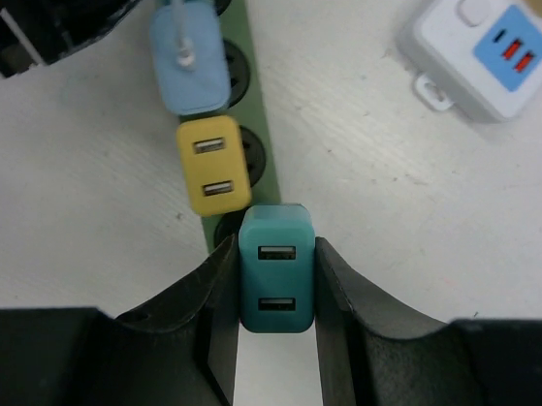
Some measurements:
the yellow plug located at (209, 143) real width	1 in.
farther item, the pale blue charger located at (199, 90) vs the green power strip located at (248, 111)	The green power strip.
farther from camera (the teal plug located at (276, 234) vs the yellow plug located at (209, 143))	The yellow plug.
